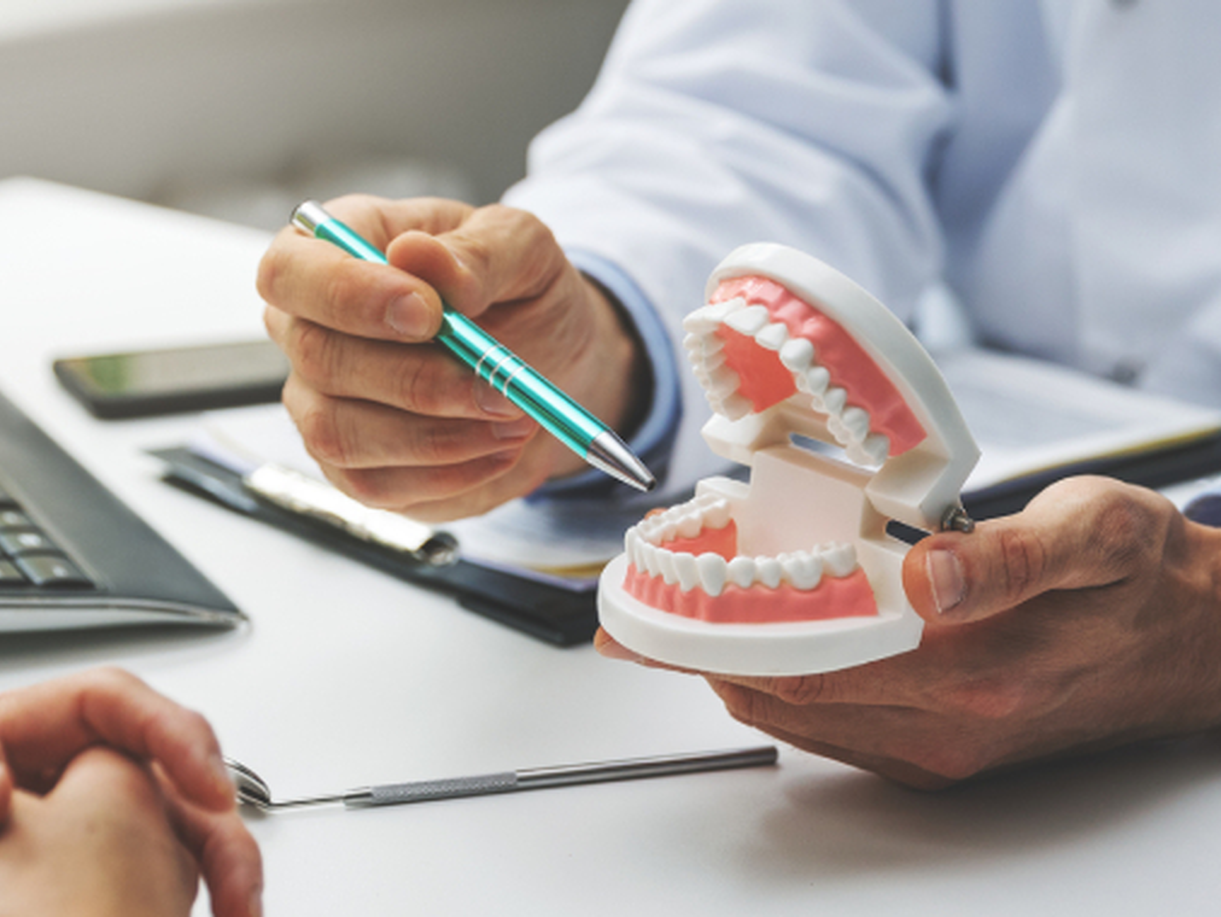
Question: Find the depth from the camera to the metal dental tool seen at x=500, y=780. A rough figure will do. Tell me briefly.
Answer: Estimated at 62 cm.

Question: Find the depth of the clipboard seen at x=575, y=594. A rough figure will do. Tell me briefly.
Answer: Estimated at 73 cm.

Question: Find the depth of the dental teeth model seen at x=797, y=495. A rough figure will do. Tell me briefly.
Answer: Estimated at 58 cm.

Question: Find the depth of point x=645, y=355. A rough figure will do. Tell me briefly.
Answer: Estimated at 86 cm.

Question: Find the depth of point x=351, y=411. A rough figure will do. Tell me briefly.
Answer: Estimated at 72 cm.

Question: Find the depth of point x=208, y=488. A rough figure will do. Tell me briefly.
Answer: Estimated at 84 cm.

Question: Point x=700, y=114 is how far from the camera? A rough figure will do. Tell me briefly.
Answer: Around 99 cm.

